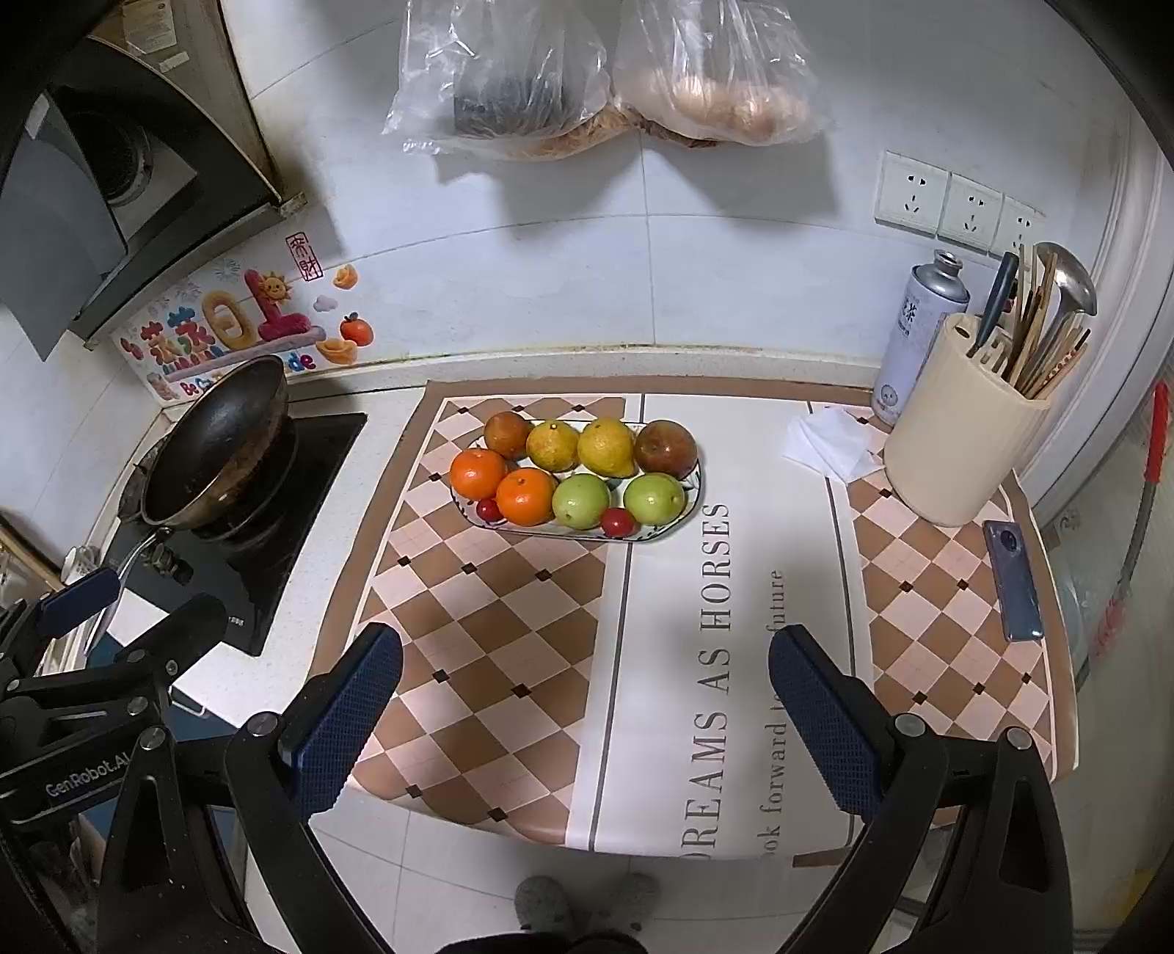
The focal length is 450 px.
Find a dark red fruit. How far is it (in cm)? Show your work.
Position in the image: (665, 448)
Edges: (634, 441), (698, 455)
Size in the image = √((698 − 634)² + (455 − 441)²) = 66 px
Physical size ≈ 6.7 cm
Depth = focal length × physical size ÷ size in the image = 450 × 6.7 ÷ 66 = 45.7 cm
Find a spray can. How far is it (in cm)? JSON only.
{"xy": [918, 330], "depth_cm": 38.7}
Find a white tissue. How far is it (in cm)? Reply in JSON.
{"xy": [825, 441], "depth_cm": 48.3}
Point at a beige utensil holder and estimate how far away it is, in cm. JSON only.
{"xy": [958, 434], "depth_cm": 32.8}
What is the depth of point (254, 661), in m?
0.424
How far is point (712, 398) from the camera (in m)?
0.569
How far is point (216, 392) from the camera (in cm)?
55.9
